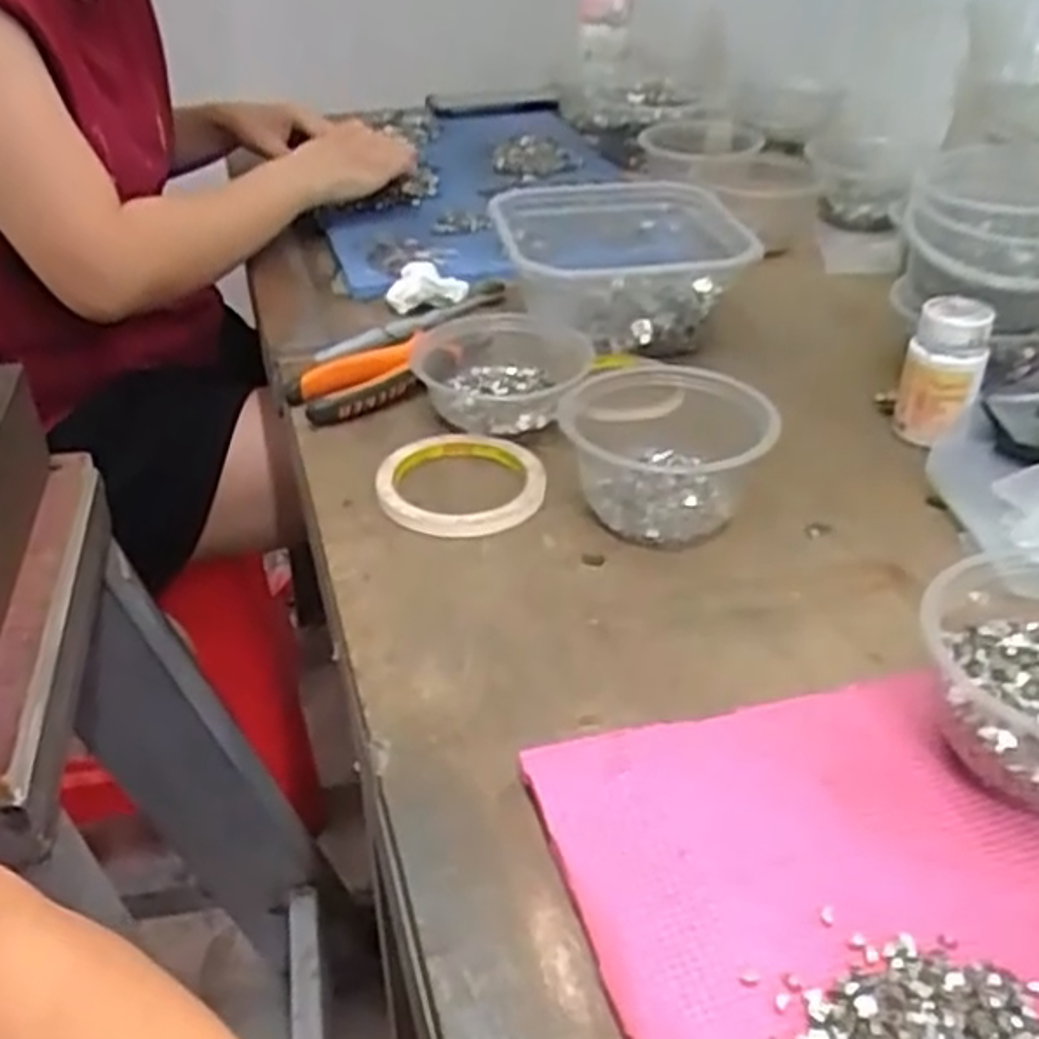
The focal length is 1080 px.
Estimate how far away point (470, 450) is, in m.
0.633
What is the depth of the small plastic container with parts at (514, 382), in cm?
70.8
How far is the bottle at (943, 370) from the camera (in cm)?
65.9
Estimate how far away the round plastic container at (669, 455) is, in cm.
61.9
